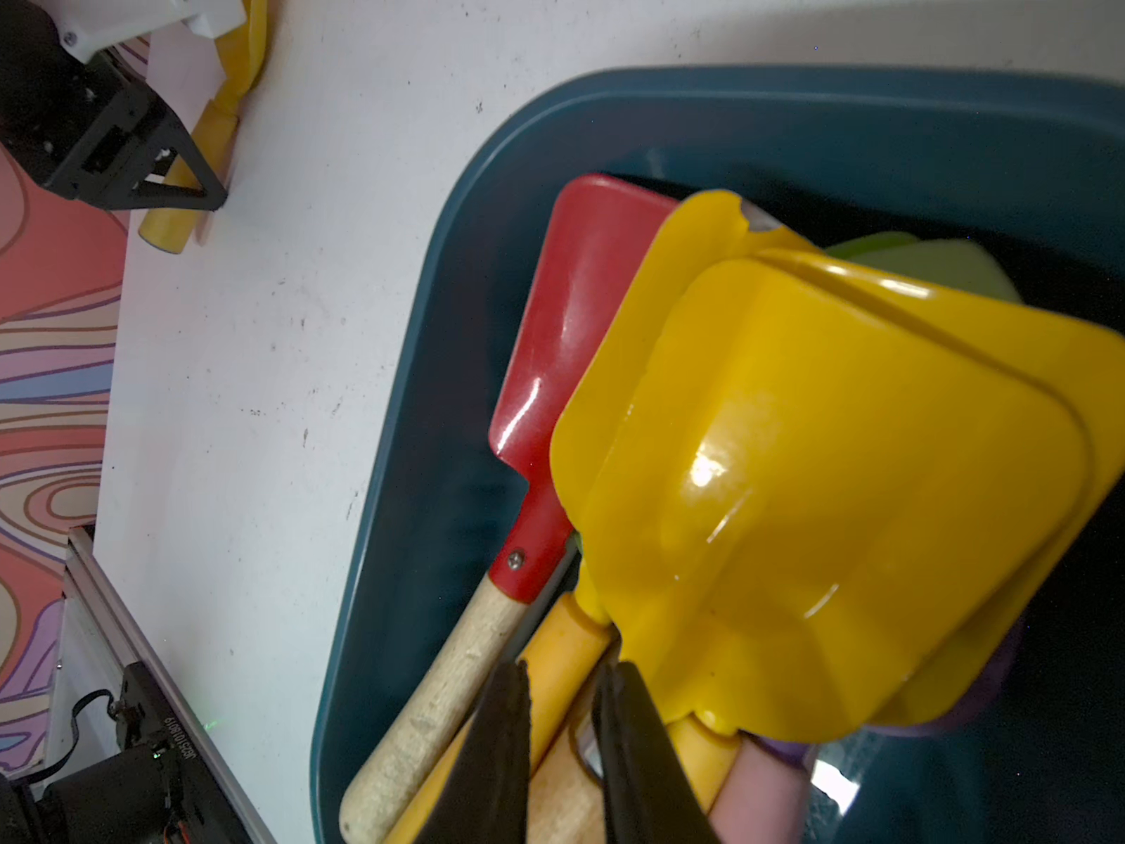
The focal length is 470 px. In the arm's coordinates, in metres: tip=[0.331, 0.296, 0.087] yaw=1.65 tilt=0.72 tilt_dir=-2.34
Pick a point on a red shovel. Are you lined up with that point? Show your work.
Red shovel: at (564, 329)
Going straight down, the gripper lands at: (633, 643)
Offset right in the picture ≈ -0.024 m
Offset up in the picture ≈ 0.078 m
Picture right, in the arm's axes = (cos(yaw), sin(yaw)) = (cos(1.65), sin(1.65)) = (-0.079, 0.997)
Picture up, in the arm's axes = (-sin(yaw), cos(yaw)) = (-0.997, -0.079)
Move = offset right × picture right + offset up × picture up = -0.024 × (-0.079, 0.997) + 0.078 × (-0.997, -0.079) = (-0.076, -0.030) m
New position = tip + move = (0.331, 0.296) + (-0.076, -0.030) = (0.255, 0.266) m
Distance to move = √((-0.076)² + (-0.030)²) = 0.082 m
Lined up (within 0.02 m)? 0.082 ≥ 0.02, so no
